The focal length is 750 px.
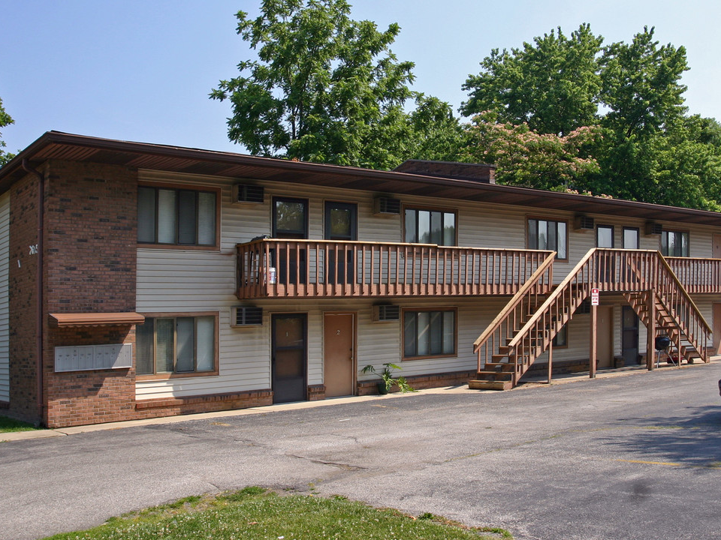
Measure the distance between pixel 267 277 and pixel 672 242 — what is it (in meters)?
17.8

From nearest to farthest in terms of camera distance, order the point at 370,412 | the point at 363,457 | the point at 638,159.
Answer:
1. the point at 363,457
2. the point at 370,412
3. the point at 638,159

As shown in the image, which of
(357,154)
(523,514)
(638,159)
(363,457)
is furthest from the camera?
(638,159)

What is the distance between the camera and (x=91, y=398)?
1442 centimetres

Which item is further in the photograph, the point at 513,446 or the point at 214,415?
the point at 214,415

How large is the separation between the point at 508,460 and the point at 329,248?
322 inches

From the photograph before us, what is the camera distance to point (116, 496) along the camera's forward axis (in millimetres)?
8353

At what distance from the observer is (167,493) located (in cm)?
839

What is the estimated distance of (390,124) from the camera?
34.6 meters

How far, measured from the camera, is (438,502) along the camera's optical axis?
756cm

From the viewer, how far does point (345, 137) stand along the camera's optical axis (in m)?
32.0

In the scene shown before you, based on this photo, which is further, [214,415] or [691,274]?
[691,274]

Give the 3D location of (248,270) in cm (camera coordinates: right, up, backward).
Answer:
(-241, -1, -1618)

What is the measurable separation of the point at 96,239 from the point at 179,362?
10.1 feet

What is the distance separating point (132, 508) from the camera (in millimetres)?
7826

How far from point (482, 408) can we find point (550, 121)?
3204cm

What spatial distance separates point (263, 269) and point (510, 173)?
2659cm

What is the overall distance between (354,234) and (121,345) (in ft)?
21.1

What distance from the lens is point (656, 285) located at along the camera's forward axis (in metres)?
22.8

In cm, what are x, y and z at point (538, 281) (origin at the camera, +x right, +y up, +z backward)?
(496, -32, -2088)

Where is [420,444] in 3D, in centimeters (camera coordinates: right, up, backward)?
(89, -258, -1109)

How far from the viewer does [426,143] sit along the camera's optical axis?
4187 centimetres

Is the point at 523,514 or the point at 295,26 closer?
the point at 523,514
